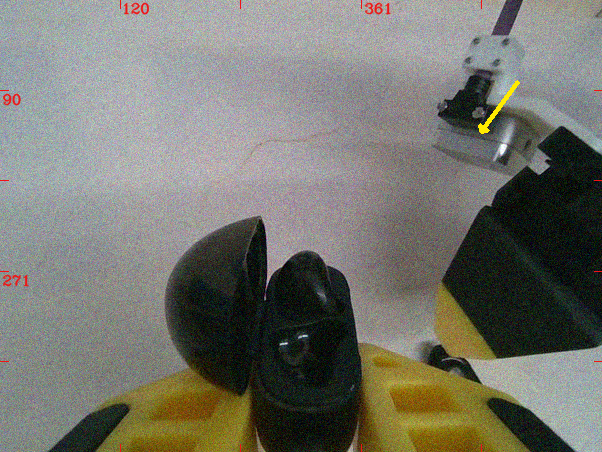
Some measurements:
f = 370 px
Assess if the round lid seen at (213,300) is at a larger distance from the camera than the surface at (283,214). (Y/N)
N
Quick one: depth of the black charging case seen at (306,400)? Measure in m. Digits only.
0.062
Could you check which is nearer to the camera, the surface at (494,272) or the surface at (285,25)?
surface at (494,272)
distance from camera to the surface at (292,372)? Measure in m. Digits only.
0.069
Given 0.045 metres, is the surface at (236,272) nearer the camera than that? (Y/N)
N
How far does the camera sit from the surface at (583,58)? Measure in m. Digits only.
0.522
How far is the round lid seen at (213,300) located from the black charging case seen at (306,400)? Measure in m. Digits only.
0.023
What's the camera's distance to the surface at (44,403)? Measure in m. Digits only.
0.154
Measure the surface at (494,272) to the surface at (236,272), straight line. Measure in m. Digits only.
0.114
